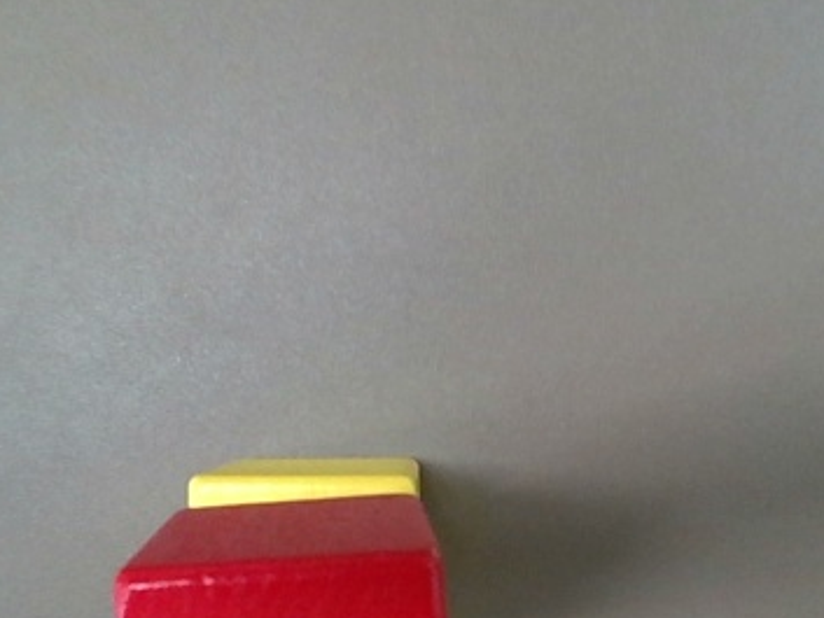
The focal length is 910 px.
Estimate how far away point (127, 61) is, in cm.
23.8
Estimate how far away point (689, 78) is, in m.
0.228
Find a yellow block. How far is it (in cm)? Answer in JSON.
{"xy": [255, 479], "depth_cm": 20.8}
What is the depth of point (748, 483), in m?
0.235
